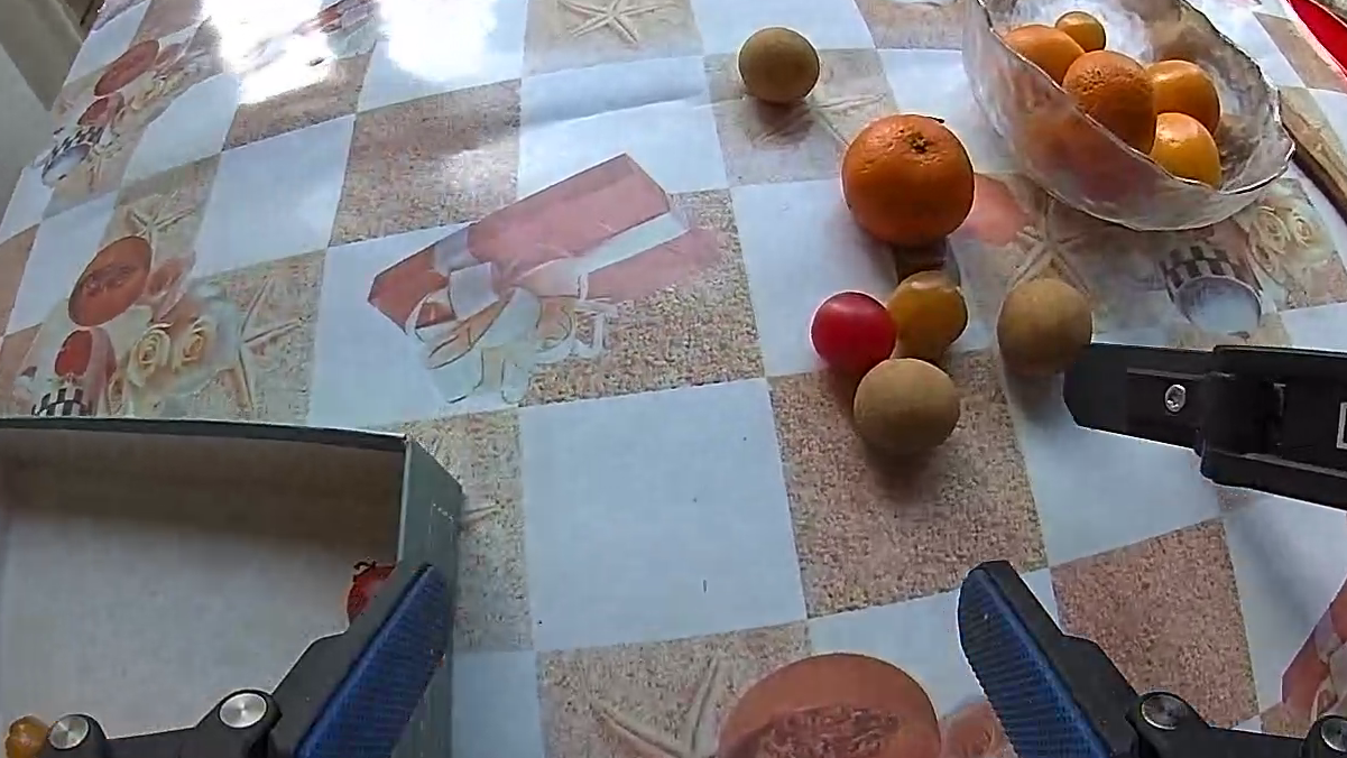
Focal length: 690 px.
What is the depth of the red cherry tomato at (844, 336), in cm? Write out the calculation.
Real span ≈ 2.1 cm
Opposite edges: (818, 355), (886, 309)
Span in pixels = √((886 − 818)² + (355 − 309)²) = 82 px
Depth = focal length × real span / span in pixels = 690 × 2.1 / 82 = 17.7 cm
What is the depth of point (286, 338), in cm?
18.9
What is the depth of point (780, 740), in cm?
14.5
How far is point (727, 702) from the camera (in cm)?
14.9
